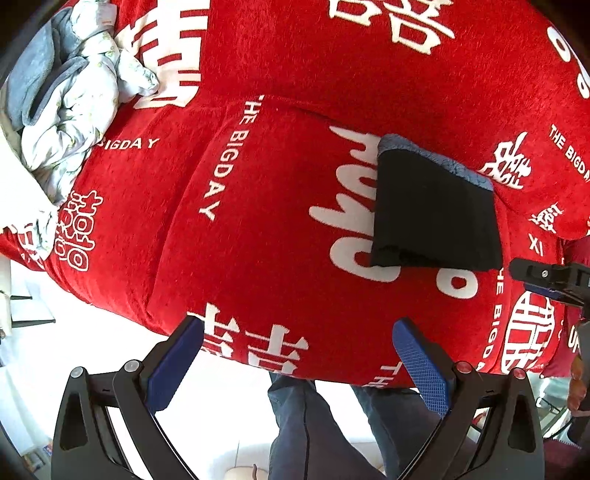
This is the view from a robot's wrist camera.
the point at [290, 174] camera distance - 0.366 m
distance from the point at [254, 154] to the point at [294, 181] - 0.093 m
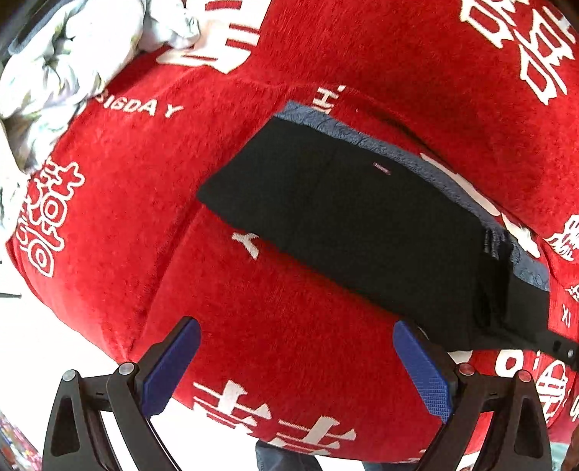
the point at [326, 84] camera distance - 0.307 m
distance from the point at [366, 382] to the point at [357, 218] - 0.183 m
